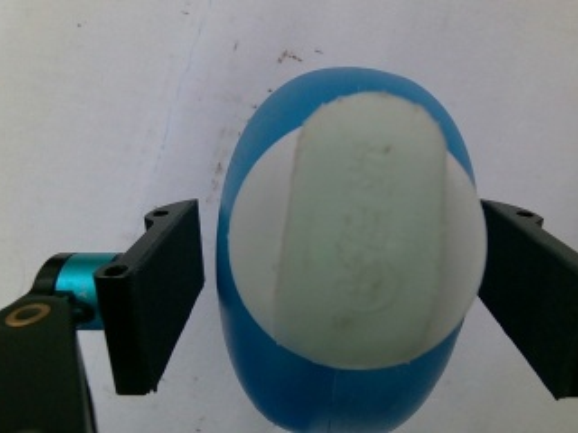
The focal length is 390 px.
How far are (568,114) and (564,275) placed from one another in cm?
19.8

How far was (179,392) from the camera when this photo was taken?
0.805ft

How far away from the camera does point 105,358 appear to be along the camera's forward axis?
251 mm

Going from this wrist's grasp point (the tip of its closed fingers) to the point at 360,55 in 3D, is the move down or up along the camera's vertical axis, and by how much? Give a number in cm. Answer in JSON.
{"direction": "up", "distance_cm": 10.6}

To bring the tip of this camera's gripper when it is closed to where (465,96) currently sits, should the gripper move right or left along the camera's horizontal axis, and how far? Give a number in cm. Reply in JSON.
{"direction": "right", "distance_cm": 9.2}

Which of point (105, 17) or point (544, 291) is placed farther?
point (105, 17)

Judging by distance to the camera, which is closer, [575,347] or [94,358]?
[575,347]

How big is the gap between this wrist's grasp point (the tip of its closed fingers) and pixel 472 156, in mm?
158

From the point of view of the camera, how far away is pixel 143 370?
0.262ft

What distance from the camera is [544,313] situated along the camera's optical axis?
0.083 m

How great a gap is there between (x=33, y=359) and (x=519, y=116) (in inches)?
10.11

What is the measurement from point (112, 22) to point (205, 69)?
0.226ft

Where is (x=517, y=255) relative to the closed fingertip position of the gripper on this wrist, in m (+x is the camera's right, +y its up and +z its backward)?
(0.041, -0.002, 0.021)

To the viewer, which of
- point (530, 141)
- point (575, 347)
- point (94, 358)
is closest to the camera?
point (575, 347)

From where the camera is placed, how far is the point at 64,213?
0.255 m

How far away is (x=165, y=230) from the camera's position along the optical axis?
9.2cm

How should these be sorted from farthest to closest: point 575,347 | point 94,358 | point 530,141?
point 94,358
point 530,141
point 575,347

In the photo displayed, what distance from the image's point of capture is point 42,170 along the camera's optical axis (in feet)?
0.843

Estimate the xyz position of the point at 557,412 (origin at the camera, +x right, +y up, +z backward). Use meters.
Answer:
(0.158, -0.116, -0.224)

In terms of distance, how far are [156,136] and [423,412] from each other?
0.236 m

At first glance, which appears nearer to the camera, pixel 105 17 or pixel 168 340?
pixel 168 340

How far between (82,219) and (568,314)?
25.9 centimetres

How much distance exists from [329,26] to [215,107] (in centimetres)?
8.6

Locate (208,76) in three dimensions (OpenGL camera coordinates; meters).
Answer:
(-0.050, 0.088, -0.247)

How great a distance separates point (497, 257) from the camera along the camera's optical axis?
4.06 inches

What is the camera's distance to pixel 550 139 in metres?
0.226

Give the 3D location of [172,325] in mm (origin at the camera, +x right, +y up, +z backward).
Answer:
(-27, -25, -92)
